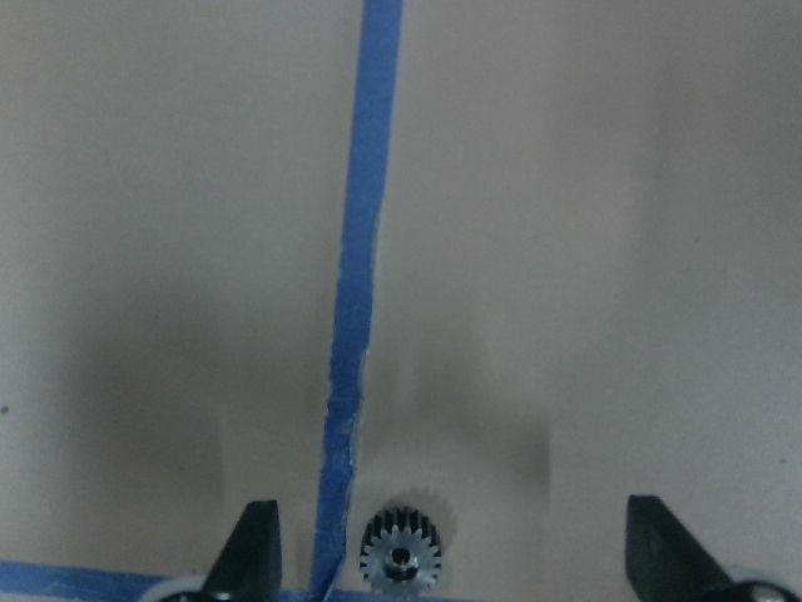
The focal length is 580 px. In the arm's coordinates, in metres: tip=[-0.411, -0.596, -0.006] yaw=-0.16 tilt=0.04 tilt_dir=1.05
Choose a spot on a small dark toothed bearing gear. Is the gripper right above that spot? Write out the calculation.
Small dark toothed bearing gear: at (402, 552)
Going straight down, the gripper lands at: (448, 507)
Gap right in the picture ≈ -0.013 m
Gap up in the picture ≈ -0.010 m
Picture right, in the arm's axes = (cos(yaw), sin(yaw)) = (cos(-0.16), sin(-0.16)) = (0.987, -0.159)
Picture up, in the arm's axes = (-sin(yaw), cos(yaw)) = (0.159, 0.987)
Move = gap right · picture right + gap up · picture up = -0.013 · (0.987, -0.159) + (-0.010) · (0.159, 0.987) = (-0.014, -0.008) m
New position = tip + move = (-0.411, -0.596) + (-0.014, -0.008) = (-0.425, -0.604) m
Distance to move = √((-0.014)² + (-0.008)²) = 0.016 m
Lined up (within 0.02 m)? 0.016 < 0.02, so yes
